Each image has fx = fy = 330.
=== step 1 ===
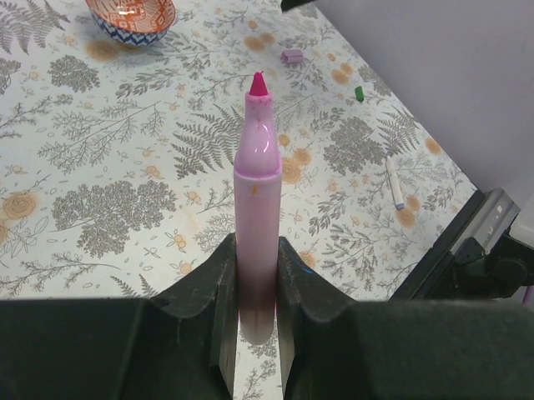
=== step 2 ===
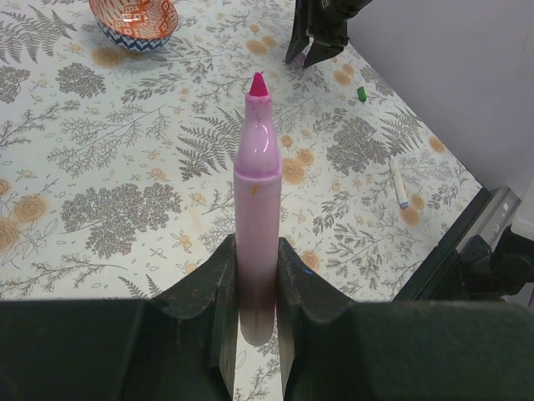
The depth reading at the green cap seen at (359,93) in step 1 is 25 inches.
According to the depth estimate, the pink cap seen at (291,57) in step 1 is 24 inches from the camera.
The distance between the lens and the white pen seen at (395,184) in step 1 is 22 inches.
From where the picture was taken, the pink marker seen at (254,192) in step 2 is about 4 inches away.
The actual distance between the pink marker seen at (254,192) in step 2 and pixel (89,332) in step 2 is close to 3 inches.
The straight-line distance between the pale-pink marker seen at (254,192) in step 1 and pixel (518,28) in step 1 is 27 inches.
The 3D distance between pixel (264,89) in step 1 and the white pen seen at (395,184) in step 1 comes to 21 inches.
